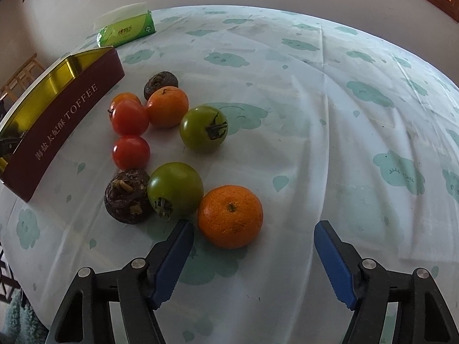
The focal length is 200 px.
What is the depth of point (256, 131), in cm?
17.6
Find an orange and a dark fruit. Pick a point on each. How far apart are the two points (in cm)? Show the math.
Orange: at (229, 212), depth ≈ 10.6 cm
Dark fruit: at (126, 202), depth ≈ 11.3 cm
Offset across the image ≈ 7.0 cm
Depth offset = 11.3 - 10.6 = 0.7 cm
Distance = √(offset across the image² + depth offset²) = √(7.0² + 0.7²) = 7.0 cm
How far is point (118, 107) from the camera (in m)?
0.13
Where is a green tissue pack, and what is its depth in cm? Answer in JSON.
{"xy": [128, 23], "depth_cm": 28.9}
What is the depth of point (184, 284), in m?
0.11
